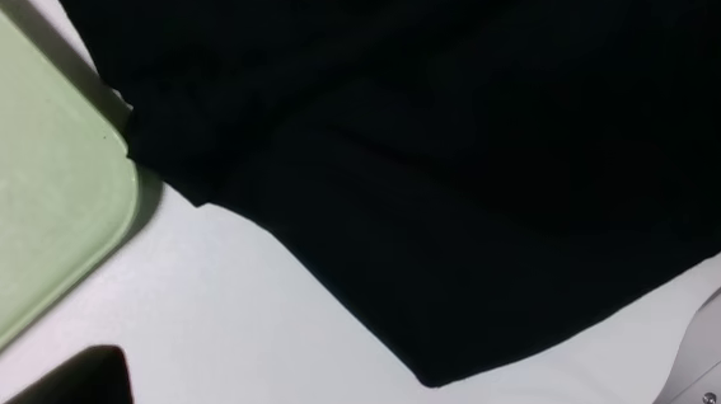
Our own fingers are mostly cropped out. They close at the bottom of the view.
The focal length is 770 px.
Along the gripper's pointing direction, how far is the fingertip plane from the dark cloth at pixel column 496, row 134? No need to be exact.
Close to 20 cm.
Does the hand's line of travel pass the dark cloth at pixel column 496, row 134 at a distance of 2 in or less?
Yep.
